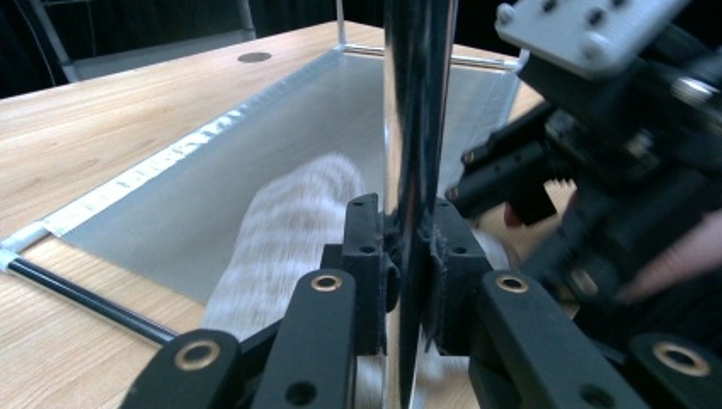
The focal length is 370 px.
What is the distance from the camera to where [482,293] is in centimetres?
7.2

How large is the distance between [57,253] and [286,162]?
16.9 centimetres

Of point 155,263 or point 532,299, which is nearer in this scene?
point 532,299

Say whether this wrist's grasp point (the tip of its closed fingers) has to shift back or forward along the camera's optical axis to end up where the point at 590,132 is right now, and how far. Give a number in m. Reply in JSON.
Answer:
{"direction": "forward", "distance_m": 0.028}

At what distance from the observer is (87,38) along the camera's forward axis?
149.0cm

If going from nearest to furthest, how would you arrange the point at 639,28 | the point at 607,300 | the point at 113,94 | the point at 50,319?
the point at 639,28, the point at 607,300, the point at 50,319, the point at 113,94

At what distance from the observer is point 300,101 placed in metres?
0.422

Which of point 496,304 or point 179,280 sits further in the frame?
point 179,280

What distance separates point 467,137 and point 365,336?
300 mm

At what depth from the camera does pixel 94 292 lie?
211 mm

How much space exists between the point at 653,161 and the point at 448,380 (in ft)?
0.394

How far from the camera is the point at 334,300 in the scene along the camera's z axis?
6.7 centimetres

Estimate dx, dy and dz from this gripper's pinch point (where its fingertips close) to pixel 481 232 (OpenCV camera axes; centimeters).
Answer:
(6.8, 1.1, 12.7)

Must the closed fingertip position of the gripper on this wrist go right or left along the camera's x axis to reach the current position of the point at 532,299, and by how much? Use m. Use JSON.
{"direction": "right", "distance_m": 0.022}

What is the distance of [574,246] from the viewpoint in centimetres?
13.1

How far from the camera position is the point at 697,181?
120 mm

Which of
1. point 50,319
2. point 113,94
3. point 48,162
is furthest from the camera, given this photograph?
point 113,94

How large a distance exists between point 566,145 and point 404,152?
0.104 meters

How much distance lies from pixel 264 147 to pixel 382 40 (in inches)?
14.61

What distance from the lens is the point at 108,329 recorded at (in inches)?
7.53

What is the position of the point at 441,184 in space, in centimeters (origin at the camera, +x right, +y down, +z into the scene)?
(6.2, -1.6, 28.7)

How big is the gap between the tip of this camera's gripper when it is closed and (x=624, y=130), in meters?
0.081

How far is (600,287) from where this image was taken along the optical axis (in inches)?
4.77

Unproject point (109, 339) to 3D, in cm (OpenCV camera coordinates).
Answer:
(-12.8, 6.9, 18.7)

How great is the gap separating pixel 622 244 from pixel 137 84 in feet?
1.779

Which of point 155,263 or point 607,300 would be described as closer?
point 607,300

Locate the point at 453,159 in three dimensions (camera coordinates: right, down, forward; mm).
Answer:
(79, -39, 318)
